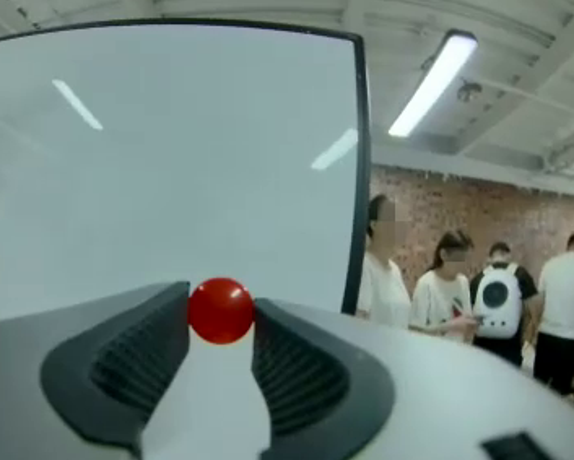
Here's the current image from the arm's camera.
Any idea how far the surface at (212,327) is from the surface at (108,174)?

Just about 32.8cm.

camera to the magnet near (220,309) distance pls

Close to 10.7cm.

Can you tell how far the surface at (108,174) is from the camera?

The depth is 30.2cm.

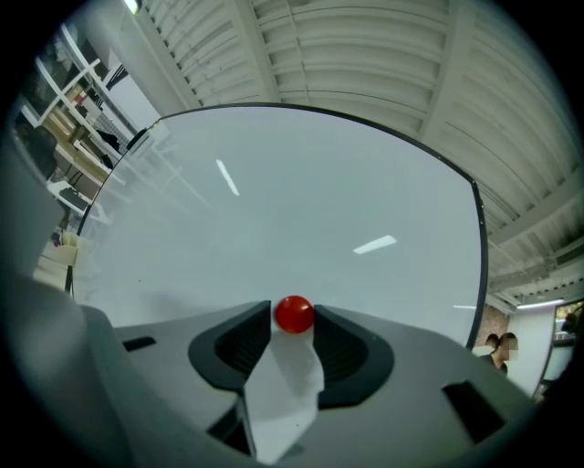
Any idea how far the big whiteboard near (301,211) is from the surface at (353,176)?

Just about 7.9cm.

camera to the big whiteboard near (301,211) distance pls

Close to 14.0cm.

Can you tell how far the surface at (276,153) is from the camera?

The depth is 17.7cm.

